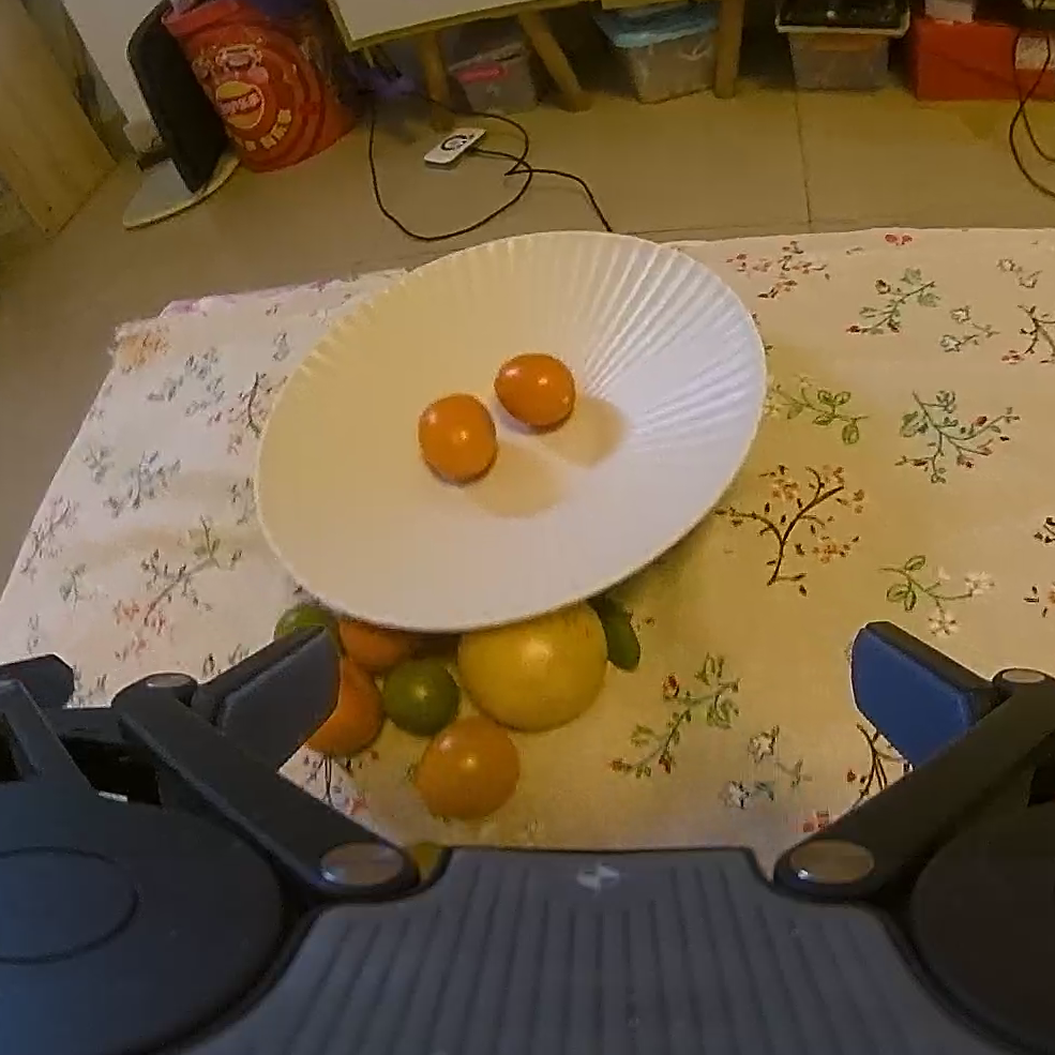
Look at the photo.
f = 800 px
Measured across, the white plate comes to 21 cm.
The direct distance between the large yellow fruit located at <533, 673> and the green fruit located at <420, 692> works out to 5 cm.
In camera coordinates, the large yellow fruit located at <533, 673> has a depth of 25 cm.
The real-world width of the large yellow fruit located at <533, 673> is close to 5 cm.
